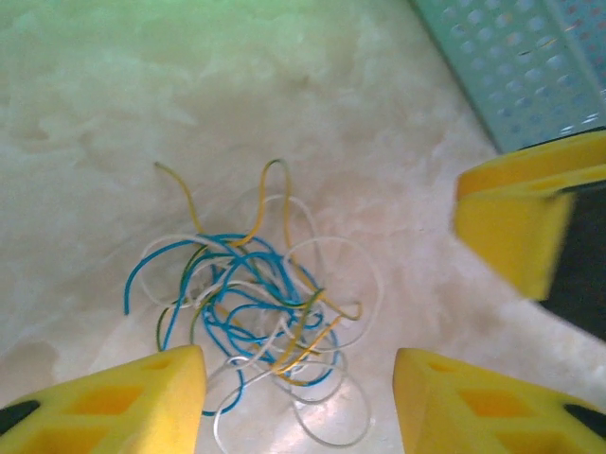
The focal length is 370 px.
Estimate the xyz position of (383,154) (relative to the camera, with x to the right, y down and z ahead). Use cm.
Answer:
(6.1, -5.2, 25.8)

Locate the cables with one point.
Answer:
(256, 303)

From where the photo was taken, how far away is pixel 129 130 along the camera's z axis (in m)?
0.19

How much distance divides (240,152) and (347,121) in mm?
82

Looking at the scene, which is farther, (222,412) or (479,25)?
(479,25)

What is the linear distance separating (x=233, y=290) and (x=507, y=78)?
10.06 inches

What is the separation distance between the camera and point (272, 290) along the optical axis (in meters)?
0.20

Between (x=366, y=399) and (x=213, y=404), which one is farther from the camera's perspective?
(x=366, y=399)

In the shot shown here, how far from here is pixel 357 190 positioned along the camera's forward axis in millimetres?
242

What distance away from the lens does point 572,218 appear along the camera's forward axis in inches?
3.89

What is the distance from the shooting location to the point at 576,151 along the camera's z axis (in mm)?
146

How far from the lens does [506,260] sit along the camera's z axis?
116 mm

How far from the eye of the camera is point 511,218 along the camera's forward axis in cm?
11.2

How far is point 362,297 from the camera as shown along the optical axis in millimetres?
227

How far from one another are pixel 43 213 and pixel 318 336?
0.14m

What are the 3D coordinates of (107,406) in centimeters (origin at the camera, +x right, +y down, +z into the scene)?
(-3.8, 3.5, 7.3)

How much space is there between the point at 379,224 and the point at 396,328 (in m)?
0.07

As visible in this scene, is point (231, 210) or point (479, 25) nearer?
point (231, 210)
